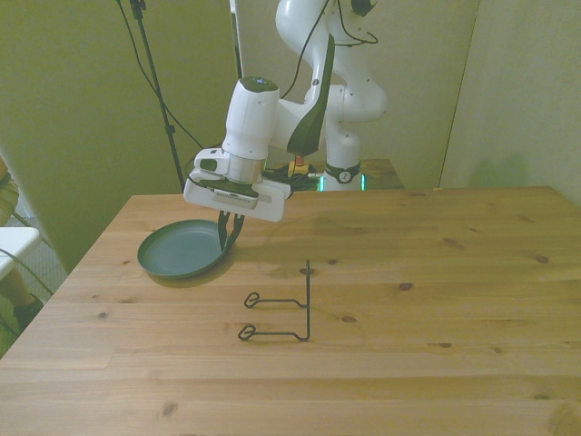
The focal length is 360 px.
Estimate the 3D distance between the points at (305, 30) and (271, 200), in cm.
33.9
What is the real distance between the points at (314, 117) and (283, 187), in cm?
14.5
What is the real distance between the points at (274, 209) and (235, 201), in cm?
7.8
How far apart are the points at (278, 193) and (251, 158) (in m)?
0.093
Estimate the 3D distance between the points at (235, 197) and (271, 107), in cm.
18.7
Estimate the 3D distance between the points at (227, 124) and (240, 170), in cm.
8.2
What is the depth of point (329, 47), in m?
0.703
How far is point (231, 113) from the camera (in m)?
0.612
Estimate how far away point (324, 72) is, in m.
0.698
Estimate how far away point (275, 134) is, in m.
0.687
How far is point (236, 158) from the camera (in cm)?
63.2
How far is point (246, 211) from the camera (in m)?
0.706
